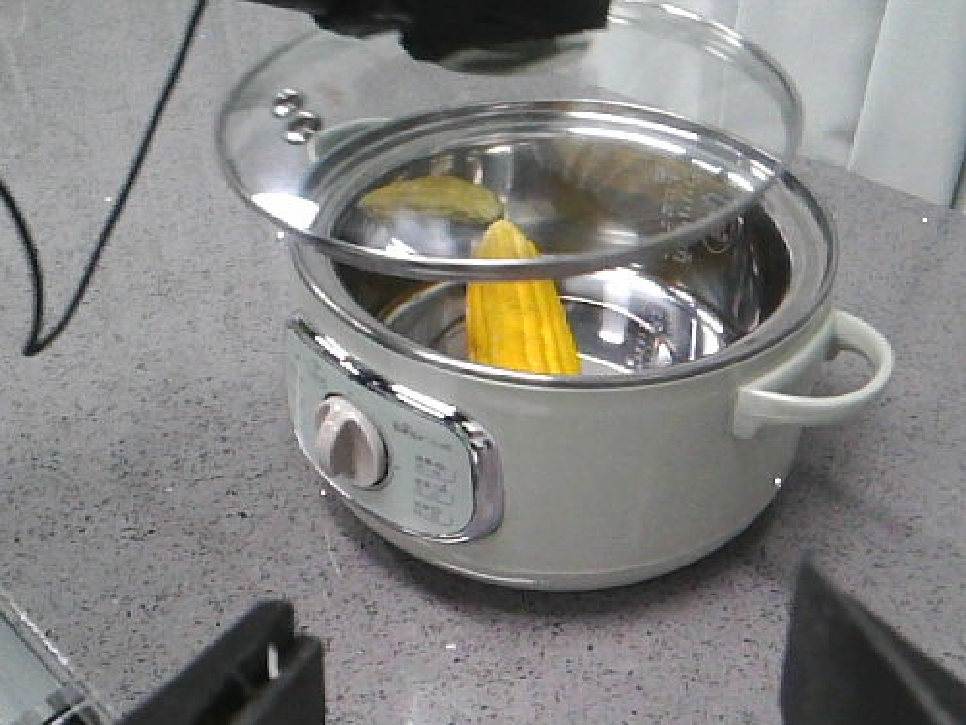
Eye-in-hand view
* **the corn at (516, 318) fingertip range:** 12.9 inches
